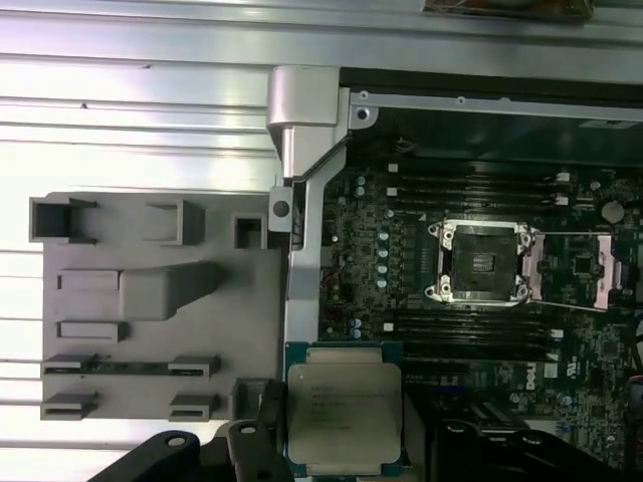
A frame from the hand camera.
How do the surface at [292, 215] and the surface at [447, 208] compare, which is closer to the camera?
The surface at [292, 215].
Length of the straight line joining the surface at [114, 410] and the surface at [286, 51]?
0.370 m.
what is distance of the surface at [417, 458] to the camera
0.121 m.
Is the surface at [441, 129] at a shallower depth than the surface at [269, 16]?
Yep.
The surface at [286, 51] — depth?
0.368 m.
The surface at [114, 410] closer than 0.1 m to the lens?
Nope.
